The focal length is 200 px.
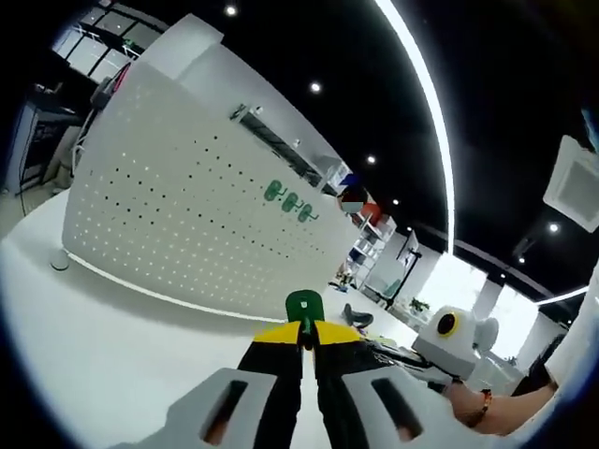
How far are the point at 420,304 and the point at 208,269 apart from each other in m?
4.046

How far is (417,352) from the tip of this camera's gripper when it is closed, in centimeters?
15.1

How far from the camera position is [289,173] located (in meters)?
0.395

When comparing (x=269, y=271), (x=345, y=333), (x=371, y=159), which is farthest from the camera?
(x=371, y=159)

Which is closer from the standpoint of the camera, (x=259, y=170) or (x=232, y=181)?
(x=232, y=181)

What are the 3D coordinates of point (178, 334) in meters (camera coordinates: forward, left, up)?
(0.270, 0.230, -0.193)

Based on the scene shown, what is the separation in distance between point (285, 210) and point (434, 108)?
1.800 m

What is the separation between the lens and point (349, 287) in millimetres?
1970

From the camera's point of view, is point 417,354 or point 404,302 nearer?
point 417,354

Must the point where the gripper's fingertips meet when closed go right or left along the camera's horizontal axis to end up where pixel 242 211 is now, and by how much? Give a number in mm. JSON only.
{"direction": "left", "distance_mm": 115}

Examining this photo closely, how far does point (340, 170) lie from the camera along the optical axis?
120.51 inches

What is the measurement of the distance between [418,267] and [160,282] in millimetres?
6005

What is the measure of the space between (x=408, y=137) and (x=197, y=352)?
326.8 centimetres

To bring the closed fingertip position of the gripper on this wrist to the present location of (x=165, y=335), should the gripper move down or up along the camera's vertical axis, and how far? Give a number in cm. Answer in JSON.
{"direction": "down", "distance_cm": 13.5}

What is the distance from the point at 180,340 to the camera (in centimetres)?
26.1

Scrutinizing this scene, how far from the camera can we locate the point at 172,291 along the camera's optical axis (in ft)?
1.088

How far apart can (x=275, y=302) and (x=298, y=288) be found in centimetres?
7.6

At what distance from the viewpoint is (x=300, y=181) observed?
0.418 metres

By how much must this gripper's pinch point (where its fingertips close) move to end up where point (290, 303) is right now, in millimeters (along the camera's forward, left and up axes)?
(1, 6, 1)

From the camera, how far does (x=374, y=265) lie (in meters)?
4.883

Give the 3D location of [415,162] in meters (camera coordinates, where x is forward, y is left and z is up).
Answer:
(2.915, -1.931, 1.164)

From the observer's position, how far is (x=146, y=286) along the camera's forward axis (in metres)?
0.292

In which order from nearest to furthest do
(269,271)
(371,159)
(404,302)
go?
(269,271)
(404,302)
(371,159)

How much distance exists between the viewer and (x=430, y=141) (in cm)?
225.9

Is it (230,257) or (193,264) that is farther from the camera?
(230,257)

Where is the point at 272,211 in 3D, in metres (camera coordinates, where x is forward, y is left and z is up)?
(0.407, 0.065, 0.036)

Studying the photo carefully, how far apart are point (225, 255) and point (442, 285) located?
5839 mm
